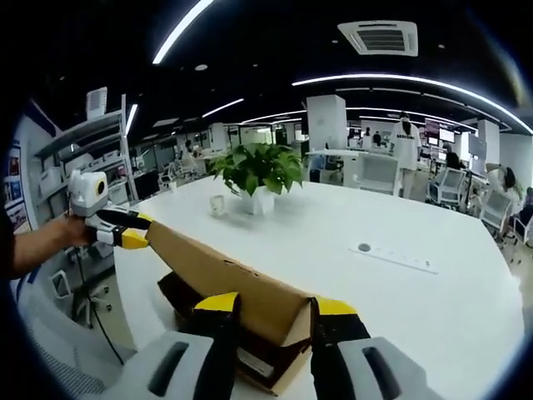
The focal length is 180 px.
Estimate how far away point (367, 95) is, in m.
4.09
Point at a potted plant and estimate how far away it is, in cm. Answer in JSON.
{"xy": [261, 168], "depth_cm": 63.8}
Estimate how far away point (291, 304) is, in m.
0.10
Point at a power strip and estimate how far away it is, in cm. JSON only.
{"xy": [375, 252], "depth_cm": 44.2}
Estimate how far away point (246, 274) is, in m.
0.12
